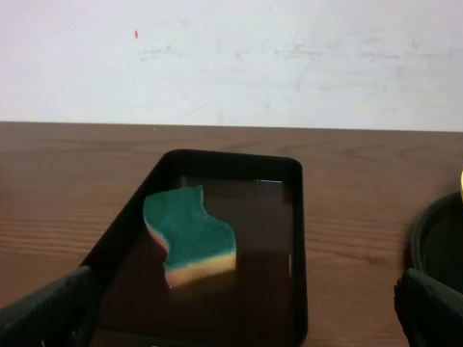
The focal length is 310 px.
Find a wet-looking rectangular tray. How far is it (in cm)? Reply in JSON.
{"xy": [253, 314], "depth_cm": 26.8}
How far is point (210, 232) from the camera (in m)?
0.31
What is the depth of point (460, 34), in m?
0.52
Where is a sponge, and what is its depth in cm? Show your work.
Pixel: (195, 237)
Edges: (158, 242), (224, 222)
Size in pixels = √((224 - 158)² + (242 - 222)²) = 69 px
Physical size ≈ 6.9 cm
Depth = focal length × physical size / size in pixels = 310 × 6.9 / 69 = 31.0 cm
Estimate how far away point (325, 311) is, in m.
0.27
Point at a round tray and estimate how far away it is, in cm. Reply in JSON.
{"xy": [454, 251], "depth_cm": 33.4}
